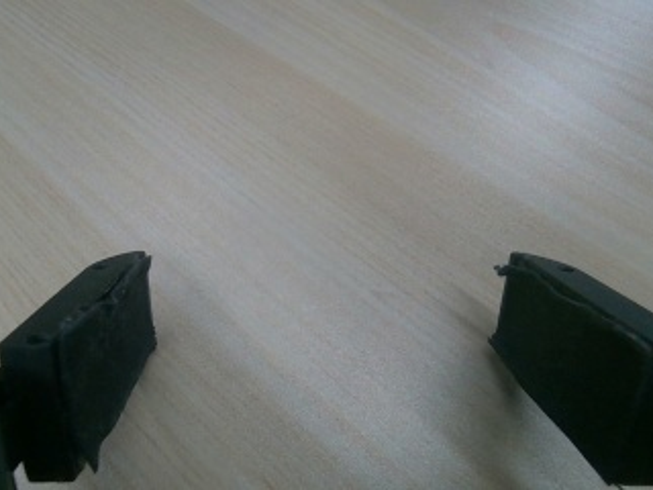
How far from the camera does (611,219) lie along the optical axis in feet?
0.419

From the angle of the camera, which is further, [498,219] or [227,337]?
[498,219]

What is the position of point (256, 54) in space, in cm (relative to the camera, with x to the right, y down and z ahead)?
(-2.4, -6.5, 15.0)

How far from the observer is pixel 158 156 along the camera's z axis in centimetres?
12.6

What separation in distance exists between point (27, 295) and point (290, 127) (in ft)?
0.280

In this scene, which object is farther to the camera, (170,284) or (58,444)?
(170,284)

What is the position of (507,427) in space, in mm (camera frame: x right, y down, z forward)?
(38, 39, 99)

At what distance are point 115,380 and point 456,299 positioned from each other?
79 mm

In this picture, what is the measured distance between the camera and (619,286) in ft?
0.386

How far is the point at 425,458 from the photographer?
0.309 feet

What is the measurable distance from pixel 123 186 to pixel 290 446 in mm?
81

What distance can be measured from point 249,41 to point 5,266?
10.5cm

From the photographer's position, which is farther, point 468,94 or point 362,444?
point 468,94

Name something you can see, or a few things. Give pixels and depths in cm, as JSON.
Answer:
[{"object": "pale wooden tabletop", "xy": [309, 154], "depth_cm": 13.1}]

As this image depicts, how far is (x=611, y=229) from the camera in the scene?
4.96 inches

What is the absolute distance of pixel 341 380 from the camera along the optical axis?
10.0 cm

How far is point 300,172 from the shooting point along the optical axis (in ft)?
0.417

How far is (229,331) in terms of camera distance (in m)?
0.103
